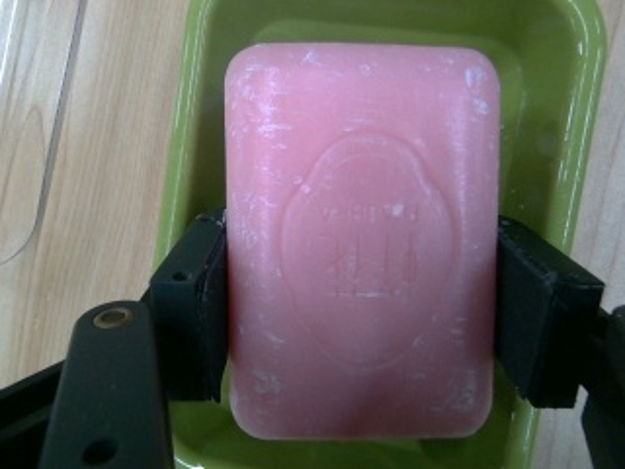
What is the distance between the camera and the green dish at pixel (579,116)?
Close to 88 mm.
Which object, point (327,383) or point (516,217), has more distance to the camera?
Farther: point (516,217)
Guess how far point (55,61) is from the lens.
Roughly 141 mm.
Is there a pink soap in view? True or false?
True
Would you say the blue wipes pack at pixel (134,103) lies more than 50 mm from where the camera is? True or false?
I can't see the blue wipes pack here.
